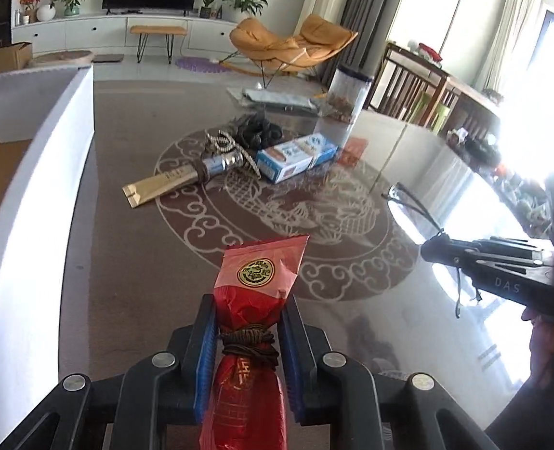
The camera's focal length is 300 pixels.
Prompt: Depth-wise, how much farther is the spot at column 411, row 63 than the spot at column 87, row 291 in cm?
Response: 193.2

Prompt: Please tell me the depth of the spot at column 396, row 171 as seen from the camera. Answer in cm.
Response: 52.1

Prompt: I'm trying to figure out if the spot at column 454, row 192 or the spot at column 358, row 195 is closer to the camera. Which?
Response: spot at column 358, row 195

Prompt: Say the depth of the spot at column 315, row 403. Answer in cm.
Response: 6.6

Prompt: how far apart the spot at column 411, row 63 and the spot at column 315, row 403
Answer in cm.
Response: 279.2

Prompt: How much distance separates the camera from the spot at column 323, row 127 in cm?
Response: 55.8

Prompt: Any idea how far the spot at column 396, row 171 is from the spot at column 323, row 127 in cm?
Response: 16.6

